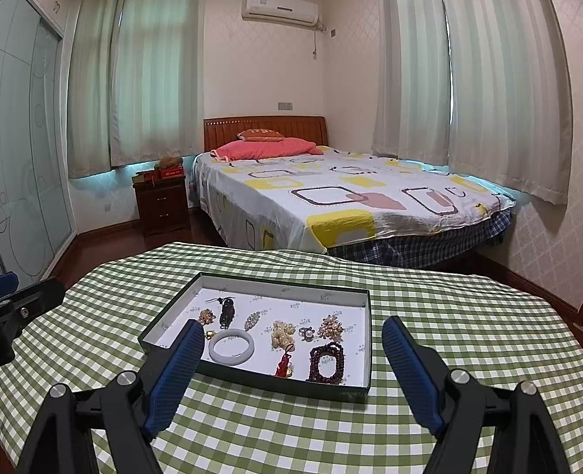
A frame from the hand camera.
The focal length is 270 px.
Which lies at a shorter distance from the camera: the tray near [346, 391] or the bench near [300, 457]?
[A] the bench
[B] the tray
A
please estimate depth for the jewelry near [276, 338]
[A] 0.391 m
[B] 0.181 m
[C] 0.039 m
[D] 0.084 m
A
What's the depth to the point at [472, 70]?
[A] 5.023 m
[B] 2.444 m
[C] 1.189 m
C
